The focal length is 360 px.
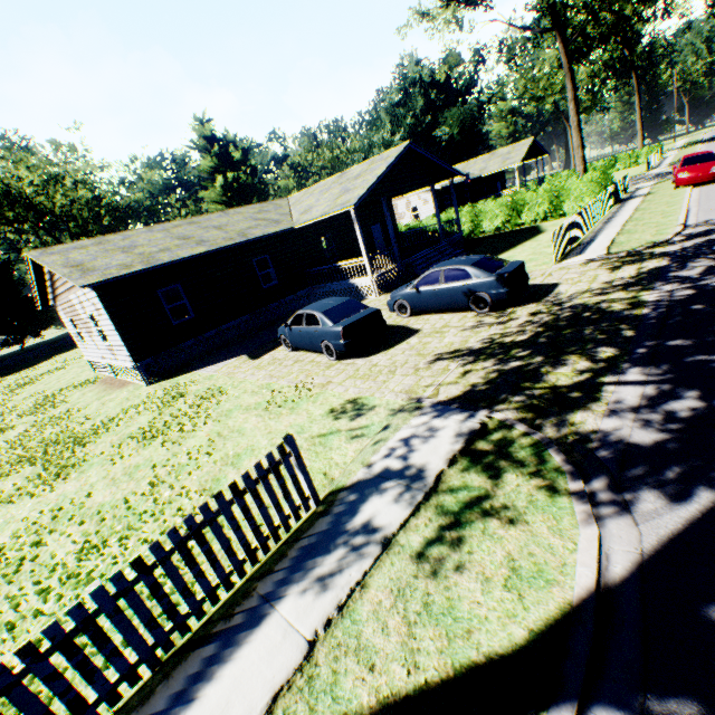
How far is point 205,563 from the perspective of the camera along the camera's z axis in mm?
5090

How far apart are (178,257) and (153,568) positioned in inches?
539

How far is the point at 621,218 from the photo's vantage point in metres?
18.0

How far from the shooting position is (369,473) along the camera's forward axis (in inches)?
224

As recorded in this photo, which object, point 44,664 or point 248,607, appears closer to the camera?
point 44,664

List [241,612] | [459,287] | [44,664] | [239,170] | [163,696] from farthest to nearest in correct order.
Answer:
[239,170]
[459,287]
[241,612]
[163,696]
[44,664]

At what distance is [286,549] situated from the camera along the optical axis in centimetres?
476

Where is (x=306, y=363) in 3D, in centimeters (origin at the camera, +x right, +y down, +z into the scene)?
(-169, 20, 1188)

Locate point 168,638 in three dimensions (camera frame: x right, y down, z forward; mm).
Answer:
(-2086, 3095, 3938)

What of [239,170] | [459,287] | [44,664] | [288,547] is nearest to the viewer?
[44,664]

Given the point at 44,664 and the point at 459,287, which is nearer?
the point at 44,664

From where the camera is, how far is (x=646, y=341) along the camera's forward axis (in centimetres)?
700

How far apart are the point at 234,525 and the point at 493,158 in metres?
50.9

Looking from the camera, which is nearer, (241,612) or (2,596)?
(241,612)

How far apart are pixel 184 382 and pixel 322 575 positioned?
11.5m

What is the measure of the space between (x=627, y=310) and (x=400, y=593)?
27.4 ft

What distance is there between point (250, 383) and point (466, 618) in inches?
377

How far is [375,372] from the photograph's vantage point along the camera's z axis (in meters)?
9.53

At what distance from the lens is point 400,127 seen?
55281 mm

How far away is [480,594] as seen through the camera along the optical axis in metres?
3.52

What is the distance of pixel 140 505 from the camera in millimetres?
6957

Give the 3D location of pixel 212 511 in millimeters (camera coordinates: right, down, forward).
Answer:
(-1725, 1831, 4262)

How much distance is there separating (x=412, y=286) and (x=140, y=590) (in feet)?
34.6
